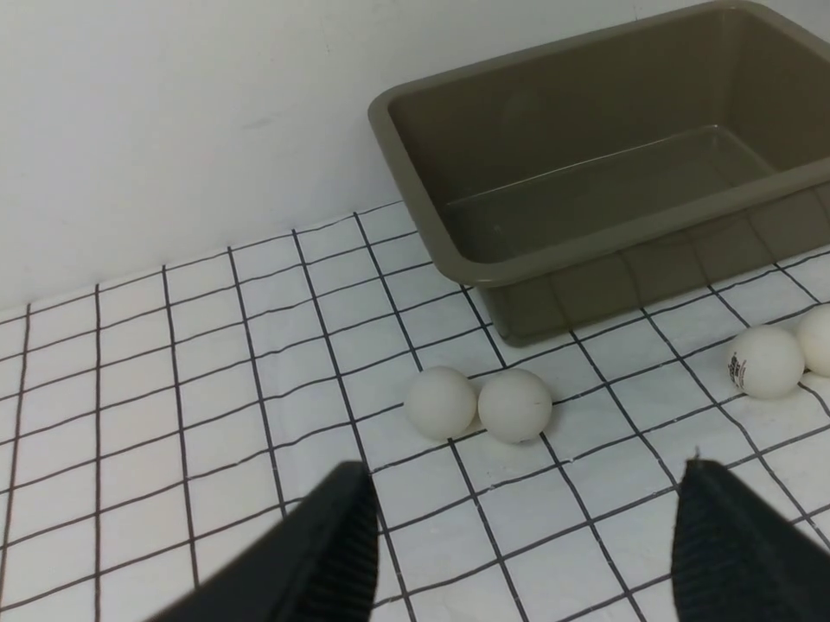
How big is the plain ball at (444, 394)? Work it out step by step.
Physical size ≈ 4.0 cm
Edges: (428, 438), (454, 370)
Size in pixels = √((454 − 428)² + (438 − 370)²) = 73 px
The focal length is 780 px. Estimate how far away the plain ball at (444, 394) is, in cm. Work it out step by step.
Depth = focal length × physical size / size in pixels = 780 × 4.0 / 73 = 42.7 cm
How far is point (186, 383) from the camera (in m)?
0.49
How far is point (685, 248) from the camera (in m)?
0.46
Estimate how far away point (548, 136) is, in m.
0.59
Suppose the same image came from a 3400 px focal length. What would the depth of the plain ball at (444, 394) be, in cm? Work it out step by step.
Depth = focal length × physical size / size in pixels = 3400 × 4.0 / 73 = 186.3 cm
